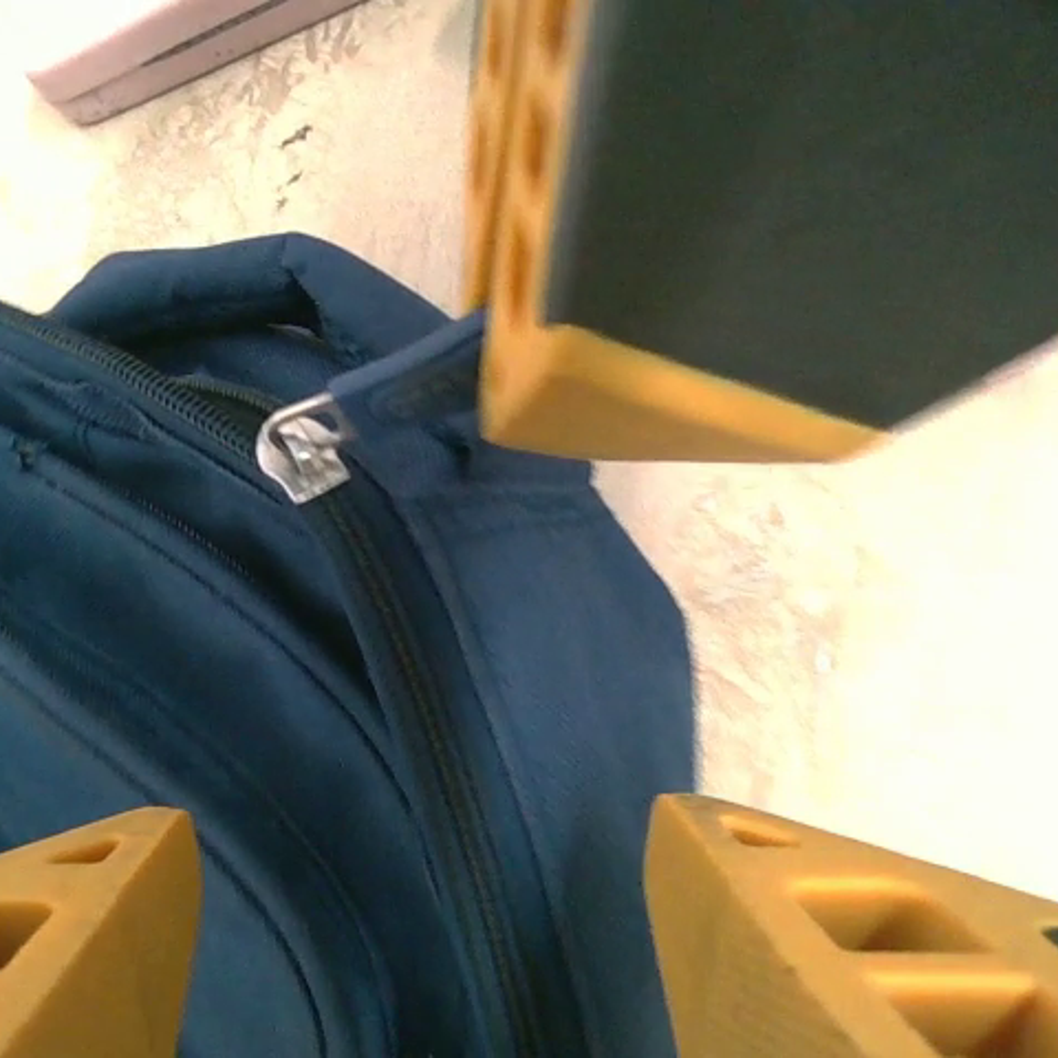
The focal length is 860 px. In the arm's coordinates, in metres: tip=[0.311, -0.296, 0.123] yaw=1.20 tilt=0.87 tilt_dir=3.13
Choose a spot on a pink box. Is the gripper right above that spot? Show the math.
Pink box: at (100, 67)
Going straight down, the gripper lands at: (454, 836)
Gap right in the image ~ -0.148 m
Gap up in the image ~ 0.249 m
Image right, in the arm's axes = (cos(yaw), sin(yaw)) = (cos(1.20), sin(1.20)) = (0.362, 0.932)
Image up, in the arm's axes = (-sin(yaw), cos(yaw)) = (-0.932, 0.362)
Move = gap right * image right + gap up * image up = -0.148 * (0.362, 0.932) + 0.249 * (-0.932, 0.362) = (-0.286, -0.048) m
Target = tip + move = (0.311, -0.296) + (-0.286, -0.048) = (0.025, -0.344) m
Length of the move = sqrt((-0.286)**2 + (-0.048)**2) = 0.290 m
Lined up (within 0.02 m)? 0.290 >= 0.02, so no
